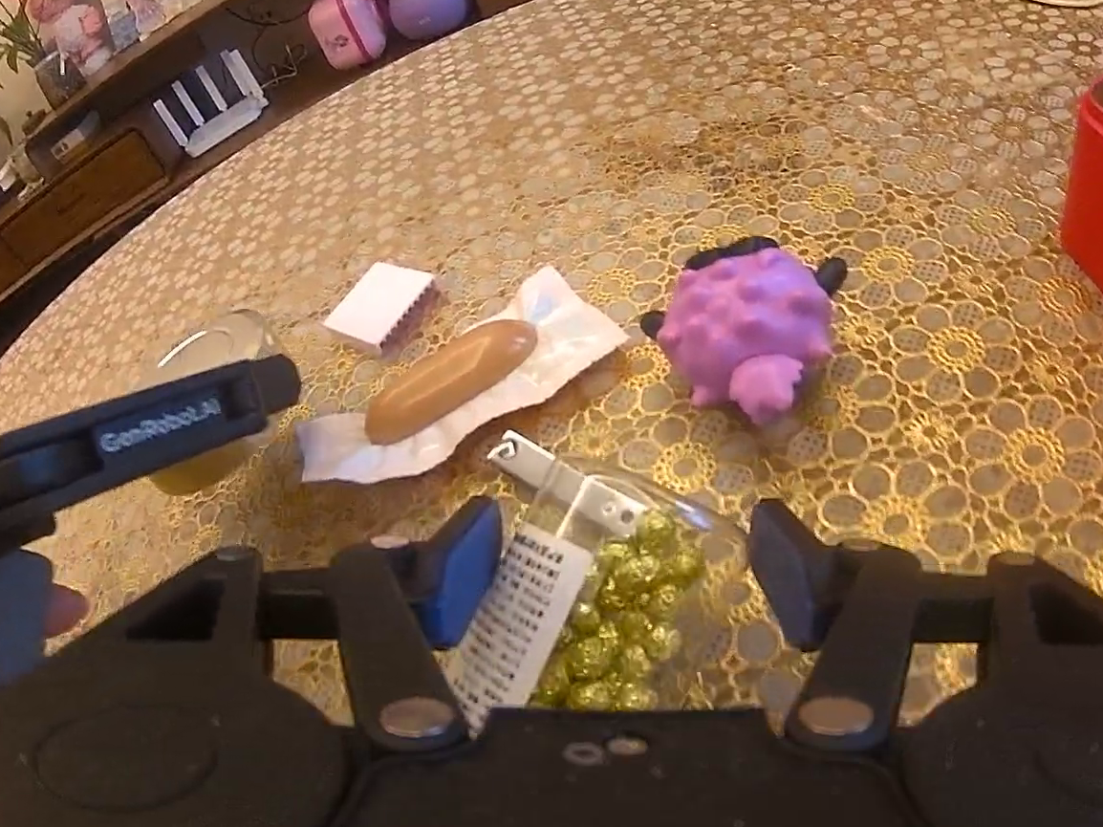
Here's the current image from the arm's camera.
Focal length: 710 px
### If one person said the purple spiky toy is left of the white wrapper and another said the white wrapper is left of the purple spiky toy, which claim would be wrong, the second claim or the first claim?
The first claim

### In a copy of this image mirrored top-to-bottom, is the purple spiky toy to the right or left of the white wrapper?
Right

